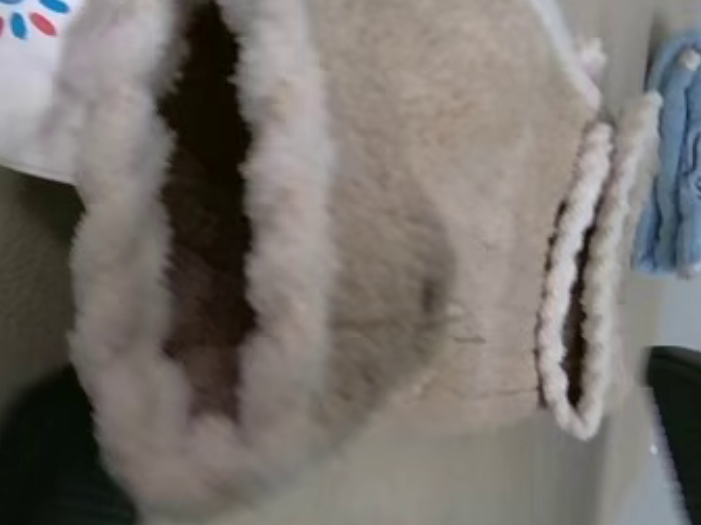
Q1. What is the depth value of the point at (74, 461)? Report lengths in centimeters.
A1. 6.8

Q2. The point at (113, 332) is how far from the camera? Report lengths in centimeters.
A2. 6.9

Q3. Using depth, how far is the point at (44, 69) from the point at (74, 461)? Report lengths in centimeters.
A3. 4.2

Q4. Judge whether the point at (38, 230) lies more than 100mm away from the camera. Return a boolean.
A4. false

